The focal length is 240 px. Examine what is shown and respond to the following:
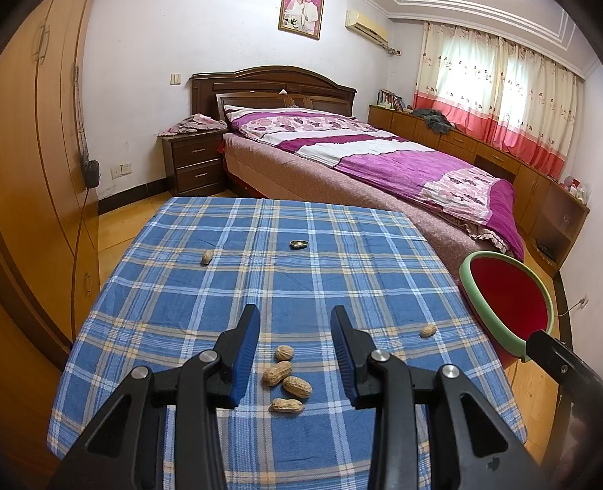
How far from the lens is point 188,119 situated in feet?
4.971

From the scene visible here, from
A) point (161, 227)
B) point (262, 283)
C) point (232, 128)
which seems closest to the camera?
point (262, 283)

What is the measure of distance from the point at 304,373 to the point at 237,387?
0.559 ft

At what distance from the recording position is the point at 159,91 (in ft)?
4.309

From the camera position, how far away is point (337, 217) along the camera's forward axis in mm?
489

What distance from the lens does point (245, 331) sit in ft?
0.308

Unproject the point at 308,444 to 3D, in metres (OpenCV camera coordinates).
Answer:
(0.007, 0.175, 0.155)

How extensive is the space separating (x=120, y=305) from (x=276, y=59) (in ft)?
8.074

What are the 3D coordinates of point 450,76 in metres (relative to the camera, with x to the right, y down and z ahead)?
(2.099, -2.383, 2.205)

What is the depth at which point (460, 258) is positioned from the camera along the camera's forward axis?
681 mm

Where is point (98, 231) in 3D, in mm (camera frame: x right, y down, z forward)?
(-1460, -105, 1254)

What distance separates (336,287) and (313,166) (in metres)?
0.910

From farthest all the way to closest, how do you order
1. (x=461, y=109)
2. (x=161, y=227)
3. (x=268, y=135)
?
1. (x=461, y=109)
2. (x=268, y=135)
3. (x=161, y=227)

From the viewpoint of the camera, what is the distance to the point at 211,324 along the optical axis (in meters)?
0.250

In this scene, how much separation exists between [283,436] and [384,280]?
10.23 inches

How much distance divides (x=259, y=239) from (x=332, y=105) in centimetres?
268.6

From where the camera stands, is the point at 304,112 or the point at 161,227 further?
the point at 304,112

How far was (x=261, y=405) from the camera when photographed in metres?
0.182

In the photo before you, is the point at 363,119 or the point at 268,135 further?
the point at 363,119

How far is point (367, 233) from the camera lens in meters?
0.448

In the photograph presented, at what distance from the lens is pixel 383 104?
301.2cm

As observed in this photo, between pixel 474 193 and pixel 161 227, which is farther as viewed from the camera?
pixel 474 193

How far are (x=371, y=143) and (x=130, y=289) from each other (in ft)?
5.603
